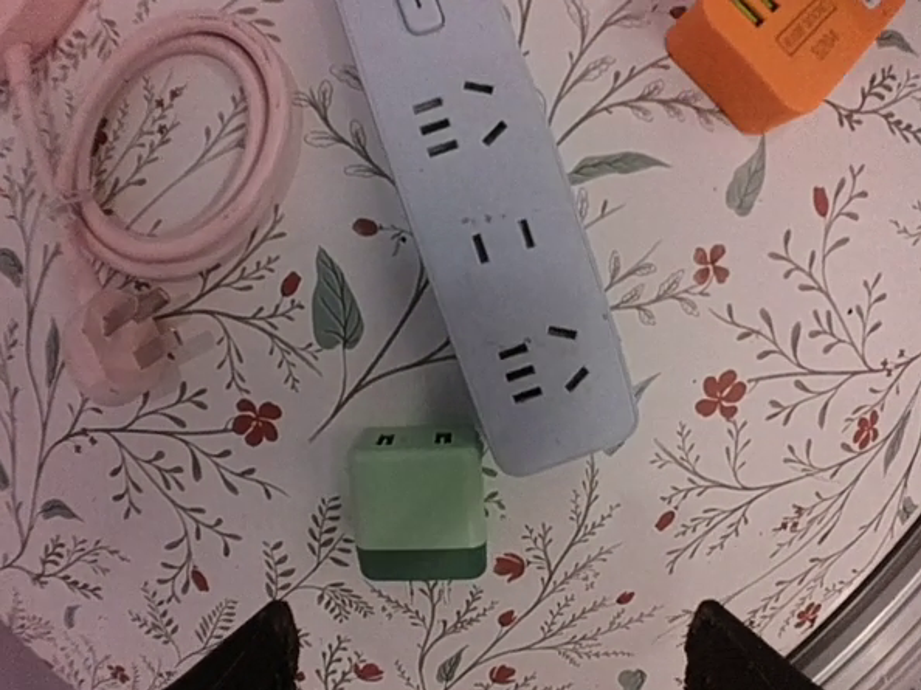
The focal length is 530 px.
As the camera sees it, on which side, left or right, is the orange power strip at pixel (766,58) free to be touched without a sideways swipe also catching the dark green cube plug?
Right.
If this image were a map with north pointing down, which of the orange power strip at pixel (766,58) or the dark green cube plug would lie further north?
The dark green cube plug.
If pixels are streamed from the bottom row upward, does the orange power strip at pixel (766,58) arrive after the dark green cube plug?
Yes.
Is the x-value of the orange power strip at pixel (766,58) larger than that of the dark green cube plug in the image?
Yes.
